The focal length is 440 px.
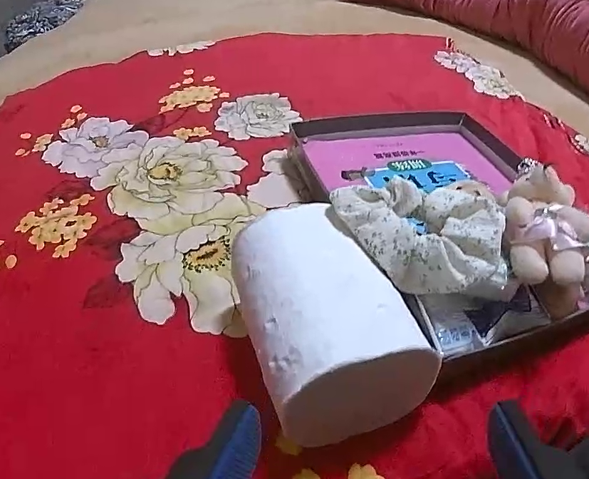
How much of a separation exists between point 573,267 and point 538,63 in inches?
33.12

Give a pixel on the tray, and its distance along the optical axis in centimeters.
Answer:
(578,321), 27.1 centimeters

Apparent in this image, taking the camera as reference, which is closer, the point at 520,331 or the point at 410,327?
the point at 410,327

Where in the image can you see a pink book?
(404,153)

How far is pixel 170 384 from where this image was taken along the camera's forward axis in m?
0.27

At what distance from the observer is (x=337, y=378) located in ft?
0.63

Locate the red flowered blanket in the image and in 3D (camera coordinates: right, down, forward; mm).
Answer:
(26, 353), at (-207, 76, 278)

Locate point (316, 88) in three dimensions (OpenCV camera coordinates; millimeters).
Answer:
(25, -217, 604)

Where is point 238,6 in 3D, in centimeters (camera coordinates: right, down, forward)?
(-17.4, -62.1, 104.9)

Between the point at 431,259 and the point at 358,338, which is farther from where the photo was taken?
the point at 431,259

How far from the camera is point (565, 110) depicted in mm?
637

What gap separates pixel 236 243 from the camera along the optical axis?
280mm

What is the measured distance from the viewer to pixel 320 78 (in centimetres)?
62.9

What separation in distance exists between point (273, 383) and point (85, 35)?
42.97 inches

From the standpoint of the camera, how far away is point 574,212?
248 millimetres

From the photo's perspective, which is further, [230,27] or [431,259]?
[230,27]

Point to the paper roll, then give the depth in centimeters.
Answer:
(329, 321), 20.8 centimeters

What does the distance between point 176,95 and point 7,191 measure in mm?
270

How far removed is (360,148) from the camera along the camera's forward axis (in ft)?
1.52

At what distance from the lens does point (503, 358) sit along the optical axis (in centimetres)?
26.0

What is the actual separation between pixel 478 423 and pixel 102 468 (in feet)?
0.77

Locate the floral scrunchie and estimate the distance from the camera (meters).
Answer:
(432,239), 0.245 meters
